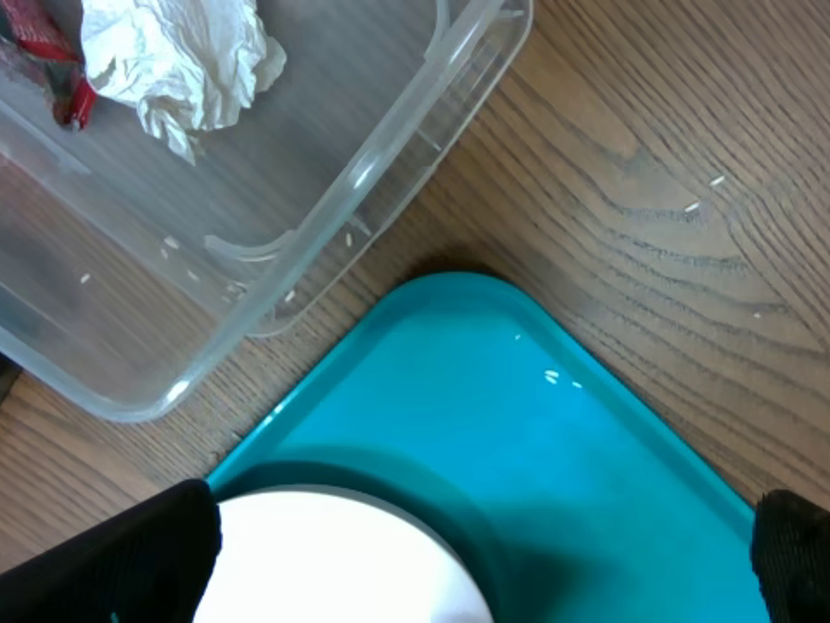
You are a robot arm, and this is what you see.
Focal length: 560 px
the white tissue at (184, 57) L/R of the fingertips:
Left
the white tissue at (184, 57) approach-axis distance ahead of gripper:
13 centimetres
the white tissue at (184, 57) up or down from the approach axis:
Up
